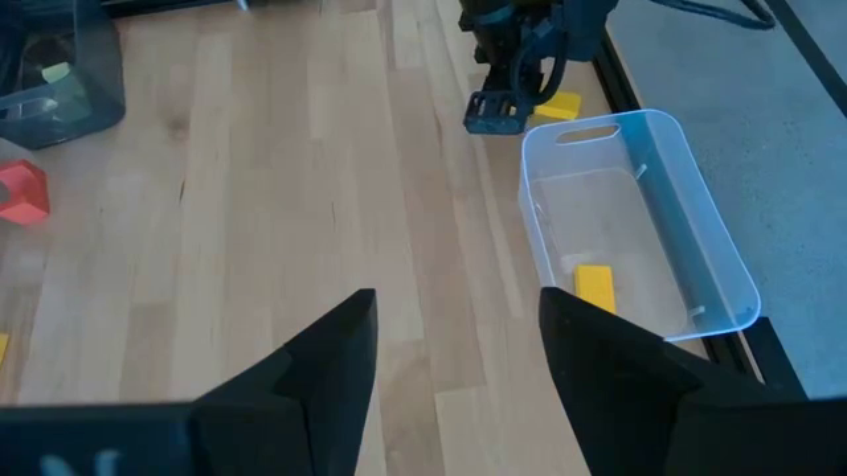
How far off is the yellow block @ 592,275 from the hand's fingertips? approx. 313 mm
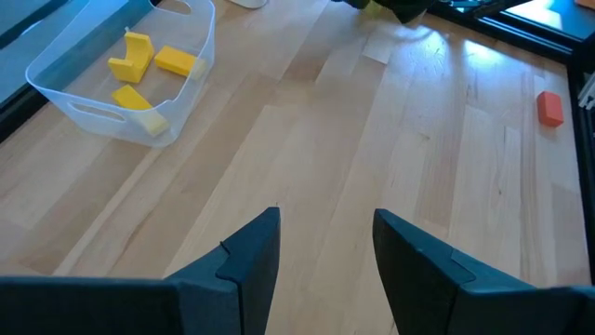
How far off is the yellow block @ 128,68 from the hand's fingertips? approx. 383 mm
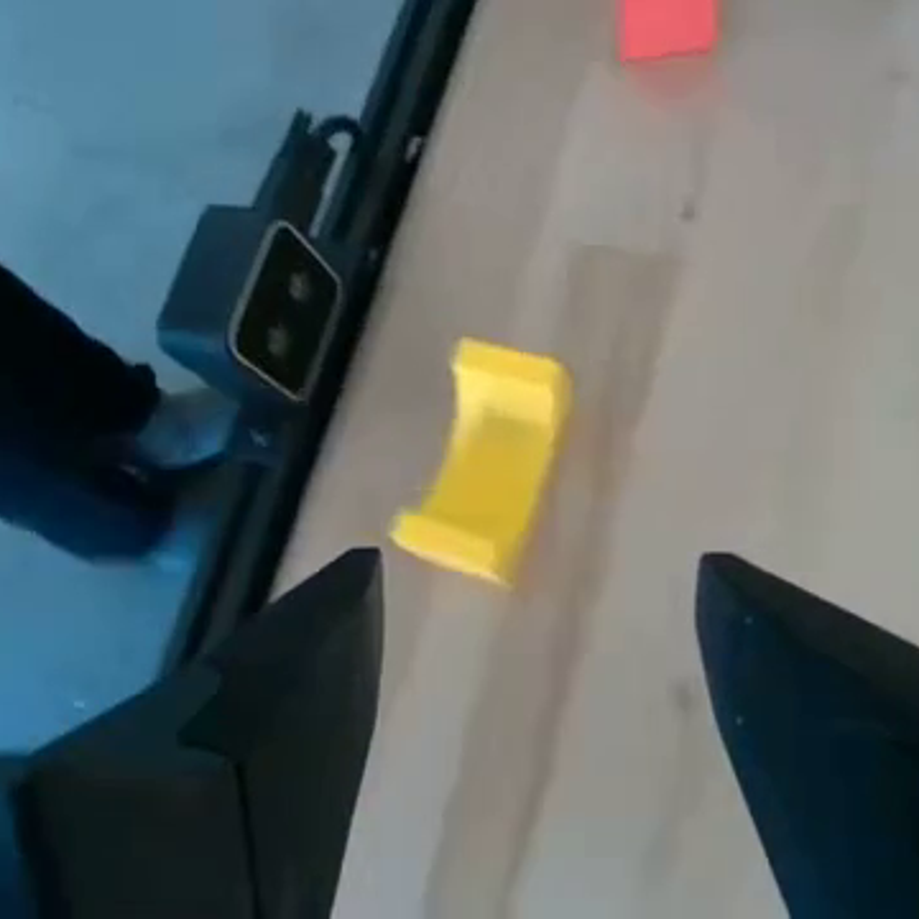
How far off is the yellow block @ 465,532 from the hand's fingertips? approx. 109 mm
